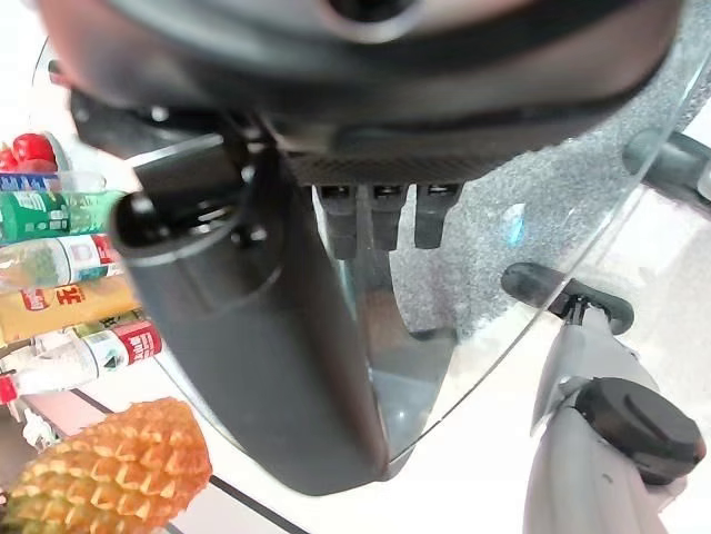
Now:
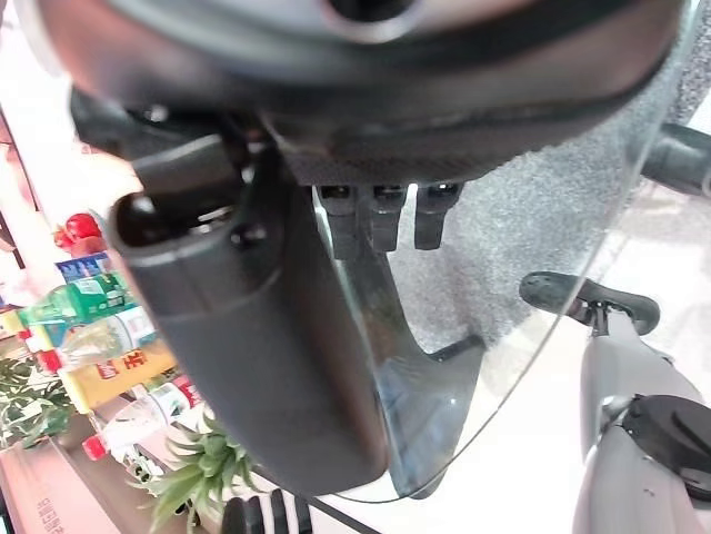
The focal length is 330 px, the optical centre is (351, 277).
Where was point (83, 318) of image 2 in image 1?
[16, 236]
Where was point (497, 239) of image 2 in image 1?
[485, 230]
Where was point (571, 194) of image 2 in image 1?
[565, 188]
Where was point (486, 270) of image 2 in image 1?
[469, 260]
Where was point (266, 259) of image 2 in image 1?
on the gripper
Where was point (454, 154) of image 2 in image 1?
on the gripper
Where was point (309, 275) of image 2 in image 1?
on the gripper
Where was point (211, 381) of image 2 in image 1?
on the gripper
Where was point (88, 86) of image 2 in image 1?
on the gripper
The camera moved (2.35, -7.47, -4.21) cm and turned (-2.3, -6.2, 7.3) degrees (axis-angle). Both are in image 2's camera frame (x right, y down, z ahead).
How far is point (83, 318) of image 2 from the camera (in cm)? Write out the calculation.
In image 1: (16, 236)
Lens distortion: small
Corrected for the turn = (16, 236) rotated by (2.3, 6.2, -7.3) degrees = (78, 264)
Disparity in y = 264 - 318 = -54 px
Pixels from centre = 264 - 277 = -13 px
Depth = (focal length × move down - pixels from centre × move ahead) / disparity = (330 × (-7.47) - (-13) × (-4.21)) / (-54) = (-2465.1 - 54.73) / (-54) = -2519.83 / (-54) = 46.7 cm
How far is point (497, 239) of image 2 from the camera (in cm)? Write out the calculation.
In image 1: (485, 230)
Lens distortion: small
Corrected for the turn = (485, 230) rotated by (2.3, 6.2, -7.3) degrees = (521, 194)
Disparity in y = 194 - 239 = -45 px
Pixels from centre = 194 - 277 = -83 px
Depth = (focal length × move down - pixels from centre × move ahead) / disparity = (330 × (-7.47) - (-83) × (-4.21)) / (-45) = (-2465.1 - 349.43) / (-45) = -2814.53 / (-45) = 62.5 cm
